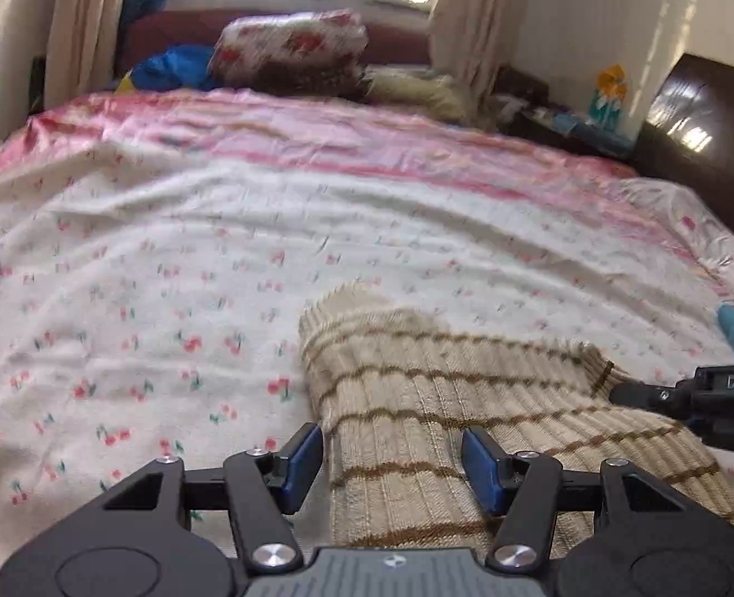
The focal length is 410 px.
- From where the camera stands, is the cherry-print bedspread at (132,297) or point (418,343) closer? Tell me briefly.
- The nearer one is point (418,343).
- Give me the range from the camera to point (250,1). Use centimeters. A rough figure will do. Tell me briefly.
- 167 cm.
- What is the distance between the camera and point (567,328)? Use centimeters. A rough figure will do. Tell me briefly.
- Somewhere near 33 cm.
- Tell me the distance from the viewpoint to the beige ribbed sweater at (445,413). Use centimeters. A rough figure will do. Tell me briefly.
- 16 cm or so.
